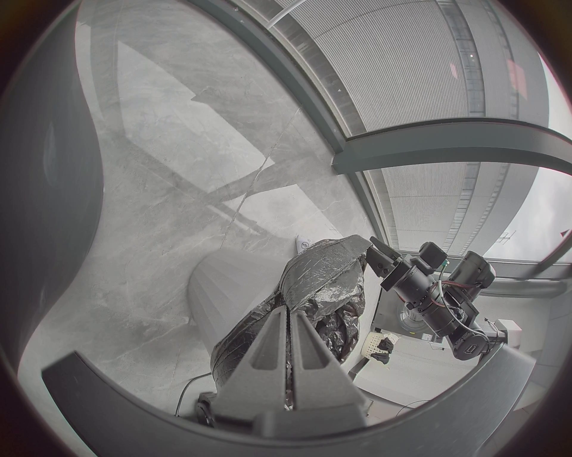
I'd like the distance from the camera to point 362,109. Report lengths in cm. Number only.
45.8
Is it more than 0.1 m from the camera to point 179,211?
yes
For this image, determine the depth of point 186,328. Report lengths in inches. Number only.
9.9
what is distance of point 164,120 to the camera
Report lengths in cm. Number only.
20.6
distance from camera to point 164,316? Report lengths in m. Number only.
0.222
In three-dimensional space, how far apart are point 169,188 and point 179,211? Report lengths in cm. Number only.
4.5
